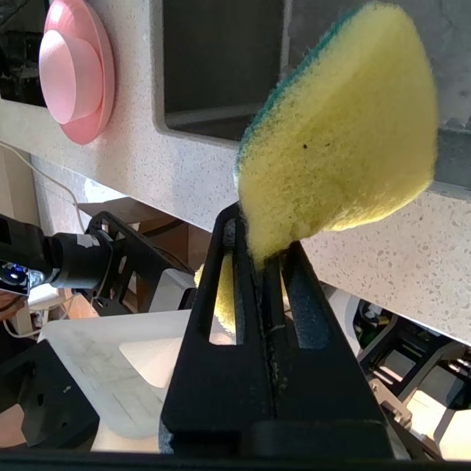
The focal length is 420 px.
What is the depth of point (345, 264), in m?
0.35
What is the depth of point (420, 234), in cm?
29.6
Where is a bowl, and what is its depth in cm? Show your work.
Pixel: (69, 61)
Opposite edges: (67, 36), (74, 120)
Size in pixels = √((74 − 67)² + (120 − 36)²) = 84 px
True size ≈ 10.4 cm
Depth = focal length × true size ÷ size in pixels = 420 × 10.4 ÷ 84 = 52.0 cm
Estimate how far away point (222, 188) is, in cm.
44.4
